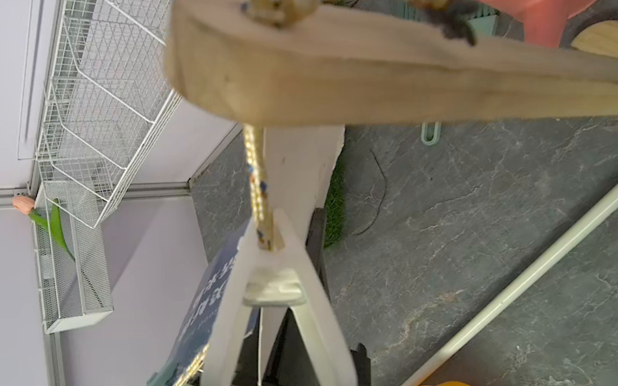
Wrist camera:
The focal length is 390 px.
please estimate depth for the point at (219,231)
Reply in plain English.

The depth of the point at (219,231) is 0.901 m.

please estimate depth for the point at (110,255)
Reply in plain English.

The depth of the point at (110,255) is 0.859 m.

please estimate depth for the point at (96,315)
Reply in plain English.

The depth of the point at (96,315) is 0.667 m.

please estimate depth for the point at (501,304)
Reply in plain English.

The depth of the point at (501,304) is 0.474 m.

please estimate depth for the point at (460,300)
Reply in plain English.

The depth of the point at (460,300) is 0.521 m.

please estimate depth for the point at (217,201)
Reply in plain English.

The depth of the point at (217,201) is 0.901 m.

